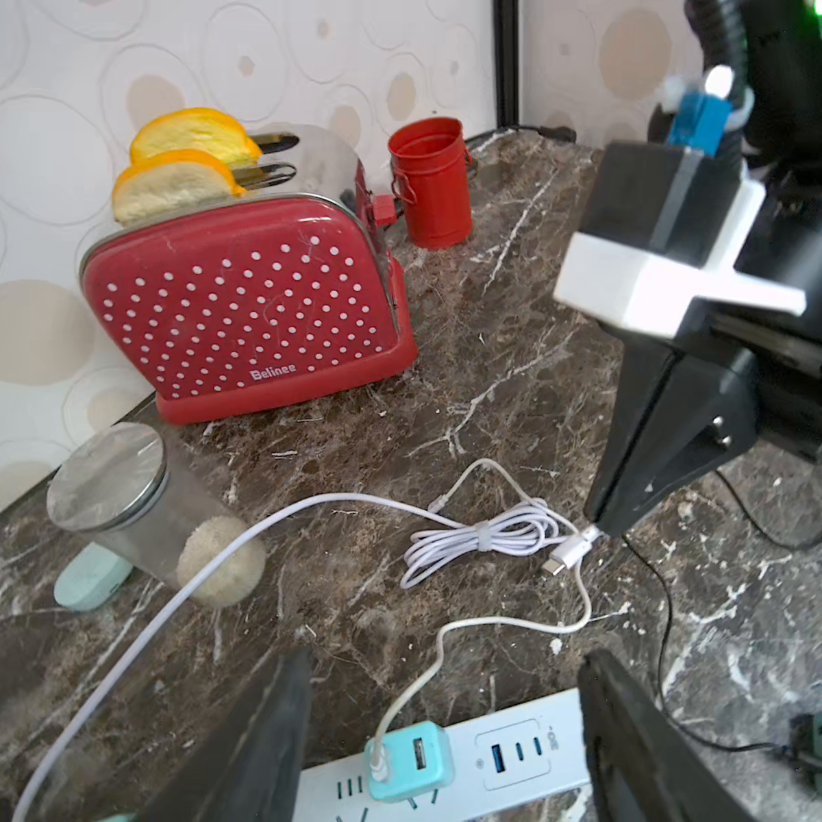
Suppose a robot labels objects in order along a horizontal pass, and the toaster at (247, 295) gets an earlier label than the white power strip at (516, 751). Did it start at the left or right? Left
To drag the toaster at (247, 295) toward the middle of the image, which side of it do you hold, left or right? Right
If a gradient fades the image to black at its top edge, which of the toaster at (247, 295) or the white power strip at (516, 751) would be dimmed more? The toaster
